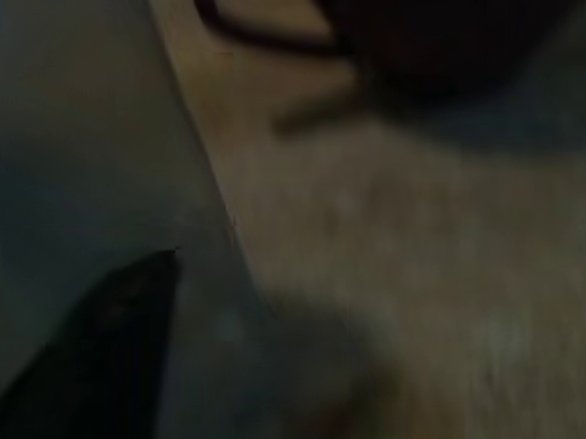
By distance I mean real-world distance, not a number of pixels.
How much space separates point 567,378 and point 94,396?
0.10 metres

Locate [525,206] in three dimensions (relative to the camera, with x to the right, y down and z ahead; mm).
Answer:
(58, -3, 179)

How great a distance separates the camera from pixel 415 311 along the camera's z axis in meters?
0.16

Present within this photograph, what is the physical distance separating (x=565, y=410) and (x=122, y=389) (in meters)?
0.09

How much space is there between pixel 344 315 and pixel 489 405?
38 millimetres

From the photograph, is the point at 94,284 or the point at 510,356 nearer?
the point at 94,284

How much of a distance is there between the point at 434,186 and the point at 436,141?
0.02 metres

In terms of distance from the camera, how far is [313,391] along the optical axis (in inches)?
6.01

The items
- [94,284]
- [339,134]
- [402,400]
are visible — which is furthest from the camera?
[339,134]

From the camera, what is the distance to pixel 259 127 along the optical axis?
8.76 inches

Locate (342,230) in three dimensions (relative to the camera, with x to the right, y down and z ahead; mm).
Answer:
(13, 3, 185)

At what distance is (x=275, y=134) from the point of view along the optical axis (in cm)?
21.8

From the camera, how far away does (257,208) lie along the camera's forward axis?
7.74 inches

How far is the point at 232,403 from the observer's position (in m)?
0.15

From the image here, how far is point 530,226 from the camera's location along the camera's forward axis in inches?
6.84

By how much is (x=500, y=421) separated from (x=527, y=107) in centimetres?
10.0

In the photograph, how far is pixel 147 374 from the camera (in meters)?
0.09

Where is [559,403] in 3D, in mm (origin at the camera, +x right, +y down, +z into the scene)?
(51, 36, 139)

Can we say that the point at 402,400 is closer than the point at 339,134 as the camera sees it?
Yes

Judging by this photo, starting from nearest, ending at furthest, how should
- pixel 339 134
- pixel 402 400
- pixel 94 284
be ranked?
1. pixel 94 284
2. pixel 402 400
3. pixel 339 134

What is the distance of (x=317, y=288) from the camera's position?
0.17m

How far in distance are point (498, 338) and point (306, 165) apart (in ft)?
0.25
